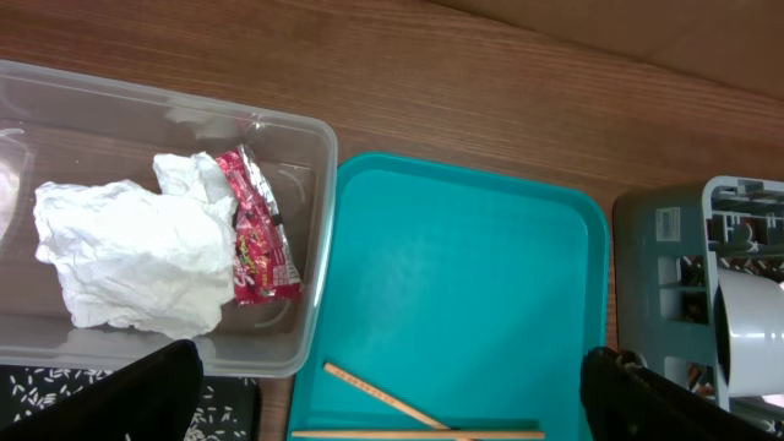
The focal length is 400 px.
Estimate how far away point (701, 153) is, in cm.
49.1
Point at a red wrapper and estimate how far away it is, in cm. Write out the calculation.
Pixel: (255, 233)
Edge pixels: (247, 150), (269, 300)
Apparent size = sqrt((269 - 247)^2 + (300 - 150)^2) = 152 px
Actual size ≈ 13.2 cm
Depth = focal length * actual size / apparent size = 400 * 13.2 / 152 = 34.7 cm
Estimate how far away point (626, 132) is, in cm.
47.3
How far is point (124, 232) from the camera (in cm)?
33.0
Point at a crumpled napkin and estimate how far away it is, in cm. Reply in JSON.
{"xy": [129, 250], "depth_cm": 32.8}
